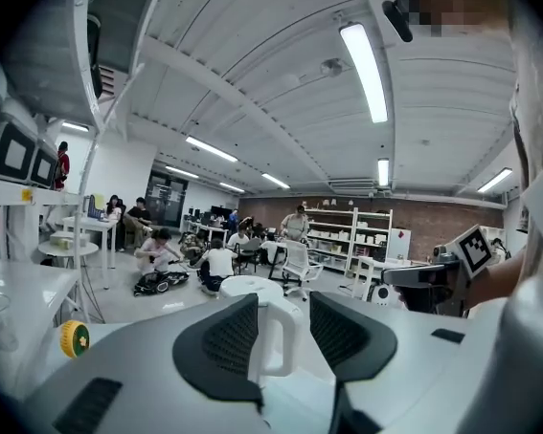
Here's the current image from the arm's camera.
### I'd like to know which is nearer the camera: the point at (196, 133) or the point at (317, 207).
point at (196, 133)

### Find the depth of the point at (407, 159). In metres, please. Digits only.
2.17

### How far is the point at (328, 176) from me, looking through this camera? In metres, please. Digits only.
4.29

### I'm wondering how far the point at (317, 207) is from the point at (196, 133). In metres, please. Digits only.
4.18

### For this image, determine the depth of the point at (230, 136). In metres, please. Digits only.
3.08

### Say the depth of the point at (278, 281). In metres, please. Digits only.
2.75

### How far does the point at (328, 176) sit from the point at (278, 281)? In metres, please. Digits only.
3.47

